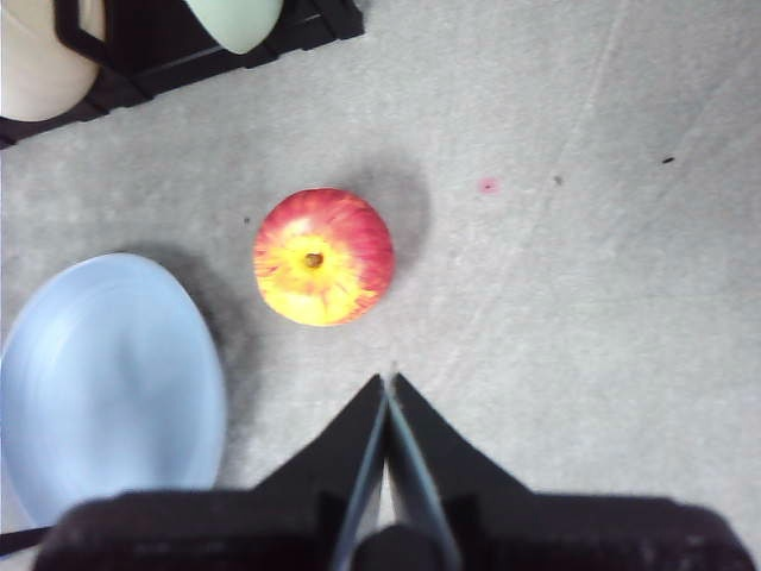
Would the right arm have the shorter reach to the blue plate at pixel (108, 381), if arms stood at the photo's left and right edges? No
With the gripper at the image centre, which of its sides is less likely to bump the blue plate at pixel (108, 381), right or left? Right
